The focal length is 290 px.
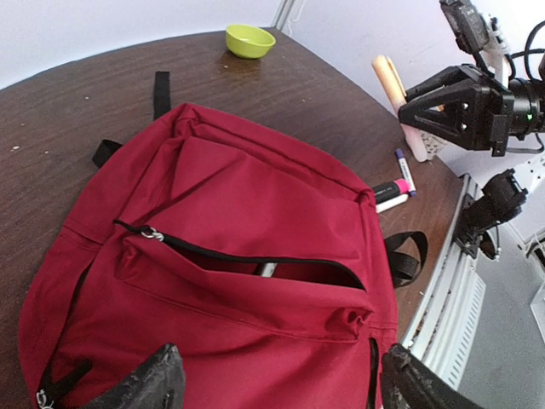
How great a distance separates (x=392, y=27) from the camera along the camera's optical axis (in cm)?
60.6

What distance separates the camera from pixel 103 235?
249 millimetres

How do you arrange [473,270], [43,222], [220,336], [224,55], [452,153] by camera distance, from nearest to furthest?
[220,336] < [43,222] < [473,270] < [224,55] < [452,153]

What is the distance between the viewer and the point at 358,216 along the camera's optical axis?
0.34 meters

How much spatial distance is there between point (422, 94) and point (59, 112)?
0.48 meters

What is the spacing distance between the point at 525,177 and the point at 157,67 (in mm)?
712

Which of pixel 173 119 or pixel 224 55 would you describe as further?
pixel 224 55

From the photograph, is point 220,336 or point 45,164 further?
point 45,164

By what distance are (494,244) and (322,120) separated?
0.46 metres

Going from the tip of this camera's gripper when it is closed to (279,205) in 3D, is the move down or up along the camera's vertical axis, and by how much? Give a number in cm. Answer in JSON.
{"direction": "up", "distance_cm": 6.1}

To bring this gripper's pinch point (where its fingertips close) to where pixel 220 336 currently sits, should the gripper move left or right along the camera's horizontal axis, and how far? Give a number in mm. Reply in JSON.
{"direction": "left", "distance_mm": 50}

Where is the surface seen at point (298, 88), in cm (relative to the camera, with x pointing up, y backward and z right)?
(26.5, -56.8, 3.9)

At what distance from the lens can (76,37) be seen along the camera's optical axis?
0.37 meters

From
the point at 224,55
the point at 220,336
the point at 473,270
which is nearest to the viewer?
the point at 220,336

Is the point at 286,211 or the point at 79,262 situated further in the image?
the point at 286,211

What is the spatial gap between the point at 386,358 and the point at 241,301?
0.14 meters

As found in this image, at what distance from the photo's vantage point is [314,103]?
0.55 meters

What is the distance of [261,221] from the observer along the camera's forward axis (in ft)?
0.92

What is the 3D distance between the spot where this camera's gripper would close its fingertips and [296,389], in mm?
138

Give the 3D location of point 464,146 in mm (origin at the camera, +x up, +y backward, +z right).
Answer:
(64, -228, 174)

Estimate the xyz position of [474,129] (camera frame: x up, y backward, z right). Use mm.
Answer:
(76, -210, 175)

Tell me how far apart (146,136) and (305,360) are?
0.28 metres

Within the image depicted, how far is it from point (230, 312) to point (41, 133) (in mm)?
355

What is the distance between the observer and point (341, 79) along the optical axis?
675 millimetres

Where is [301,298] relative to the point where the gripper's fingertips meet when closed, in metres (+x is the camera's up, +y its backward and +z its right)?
(-0.013, -0.122, 0.015)

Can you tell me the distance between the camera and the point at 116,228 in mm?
242

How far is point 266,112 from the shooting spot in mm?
478
